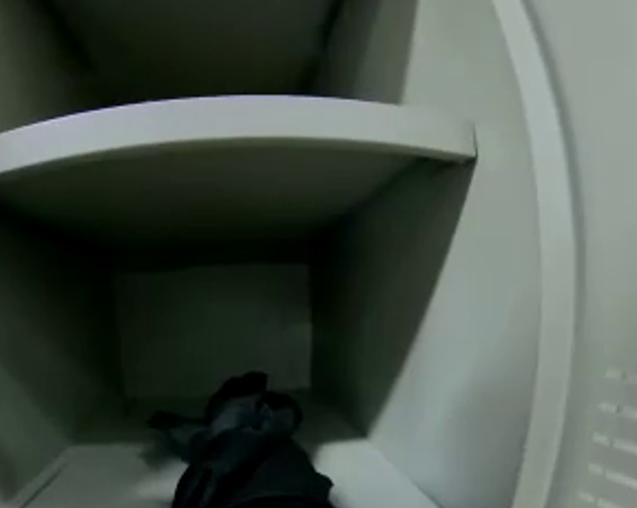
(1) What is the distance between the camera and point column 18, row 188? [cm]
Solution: 15.0 centimetres
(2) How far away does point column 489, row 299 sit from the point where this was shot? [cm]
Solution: 15.6 centimetres
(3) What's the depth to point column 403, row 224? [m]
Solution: 0.239 metres
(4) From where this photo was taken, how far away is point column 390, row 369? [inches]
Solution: 9.6 inches
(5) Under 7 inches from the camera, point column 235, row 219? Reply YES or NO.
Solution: NO
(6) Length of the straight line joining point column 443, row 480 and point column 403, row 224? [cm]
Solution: 16.7 centimetres
